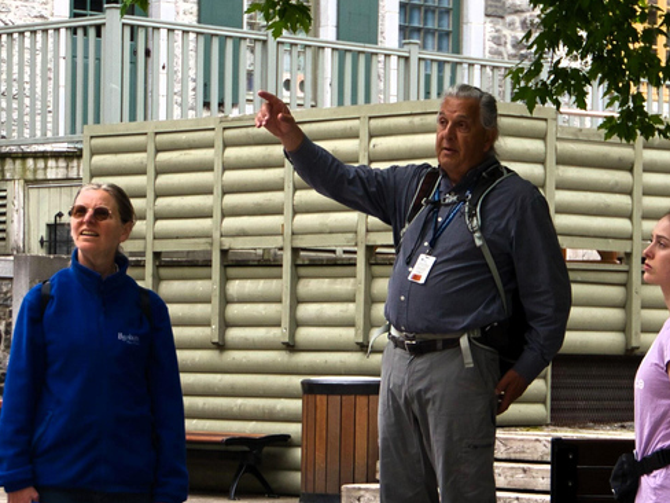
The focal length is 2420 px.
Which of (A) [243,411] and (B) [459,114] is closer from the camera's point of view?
(B) [459,114]

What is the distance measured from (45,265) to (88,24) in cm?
238

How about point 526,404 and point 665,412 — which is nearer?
point 665,412

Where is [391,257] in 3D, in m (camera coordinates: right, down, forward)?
(0.42, 0.05, 17.98)

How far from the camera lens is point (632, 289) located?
1775cm

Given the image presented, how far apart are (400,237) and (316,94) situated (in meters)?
13.7

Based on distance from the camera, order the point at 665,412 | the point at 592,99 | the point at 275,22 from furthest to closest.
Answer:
the point at 592,99 > the point at 275,22 > the point at 665,412

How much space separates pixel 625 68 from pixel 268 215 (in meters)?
4.94

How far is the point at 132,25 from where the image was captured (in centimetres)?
2071

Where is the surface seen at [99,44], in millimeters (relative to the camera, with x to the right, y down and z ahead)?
(-2271, -1993, 23388)

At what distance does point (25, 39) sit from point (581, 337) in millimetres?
6717

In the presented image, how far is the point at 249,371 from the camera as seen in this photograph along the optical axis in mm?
18490

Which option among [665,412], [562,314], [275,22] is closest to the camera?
[665,412]

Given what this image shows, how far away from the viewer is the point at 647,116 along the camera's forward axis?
14.3m

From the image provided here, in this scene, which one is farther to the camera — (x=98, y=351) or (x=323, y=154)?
(x=323, y=154)

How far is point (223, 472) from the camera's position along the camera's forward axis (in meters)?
18.5

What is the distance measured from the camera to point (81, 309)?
261 inches

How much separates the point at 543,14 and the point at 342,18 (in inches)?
436

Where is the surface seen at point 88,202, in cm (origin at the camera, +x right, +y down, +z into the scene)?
(-68, -13, 669)

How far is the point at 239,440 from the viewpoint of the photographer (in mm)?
17511

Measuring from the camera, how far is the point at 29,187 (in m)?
21.2

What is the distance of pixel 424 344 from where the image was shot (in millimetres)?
7545

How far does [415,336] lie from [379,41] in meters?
17.8
